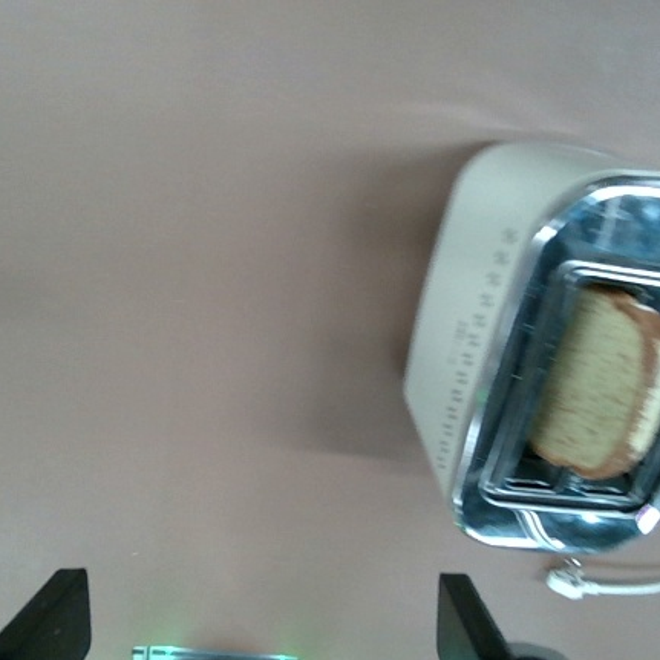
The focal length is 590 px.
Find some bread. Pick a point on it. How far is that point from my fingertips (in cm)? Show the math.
Where the fingertips would meet: at (269, 585), depth: about 16.4 cm
Bread: at (604, 383), depth: about 32.1 cm
Ahead = object depth - fingertip depth = 32.1 - 16.4 = 15.7 cm
Right of the fingertips: about 17.2 cm
Down from the fingertips: about -5.2 cm
Total distance = sqrt(ahead^2 + right^2 + down^2) = sqrt(15.7^2 + 17.2^2 + (-5.2)^2) = 23.9 cm
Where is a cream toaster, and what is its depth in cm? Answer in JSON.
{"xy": [466, 339], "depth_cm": 38.2}
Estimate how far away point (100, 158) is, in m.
0.442
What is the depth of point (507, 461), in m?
0.371
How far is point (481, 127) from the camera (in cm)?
44.7
